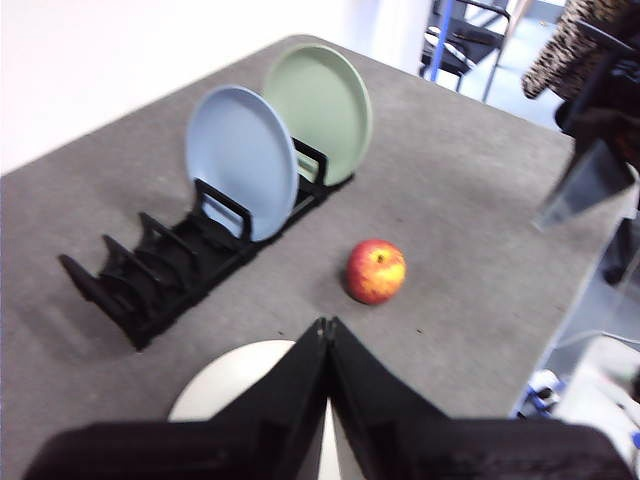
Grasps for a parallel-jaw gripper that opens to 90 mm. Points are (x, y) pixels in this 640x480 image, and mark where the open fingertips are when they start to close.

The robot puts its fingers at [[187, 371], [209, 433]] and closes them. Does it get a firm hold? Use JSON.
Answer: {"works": true}

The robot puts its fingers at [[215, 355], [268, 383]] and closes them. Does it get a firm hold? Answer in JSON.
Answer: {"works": true}

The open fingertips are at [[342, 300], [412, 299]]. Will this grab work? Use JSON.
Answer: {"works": false, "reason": "slips"}

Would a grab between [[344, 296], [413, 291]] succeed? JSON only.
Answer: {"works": false, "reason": "slips"}

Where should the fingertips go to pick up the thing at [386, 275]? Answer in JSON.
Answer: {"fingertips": [[339, 267], [411, 280]]}

